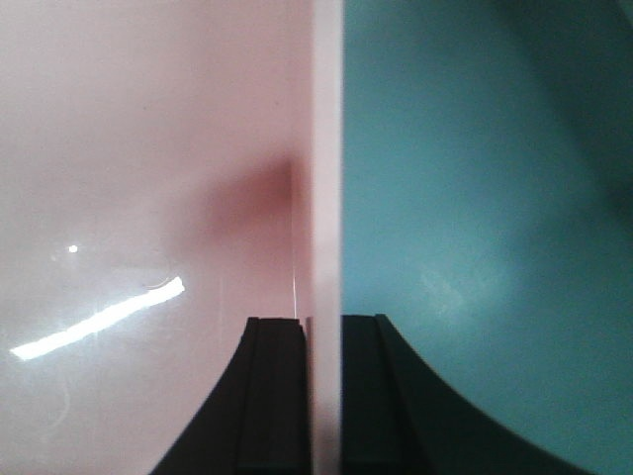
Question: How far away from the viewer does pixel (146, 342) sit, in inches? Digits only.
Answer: 7.2

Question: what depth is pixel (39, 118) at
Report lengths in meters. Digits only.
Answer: 0.182

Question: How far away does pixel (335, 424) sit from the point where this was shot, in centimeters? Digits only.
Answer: 7.8

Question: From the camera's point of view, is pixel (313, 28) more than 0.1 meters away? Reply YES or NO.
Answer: YES.

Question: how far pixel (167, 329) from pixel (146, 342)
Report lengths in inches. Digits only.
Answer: 0.4

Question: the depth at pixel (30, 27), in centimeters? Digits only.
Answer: 17.9

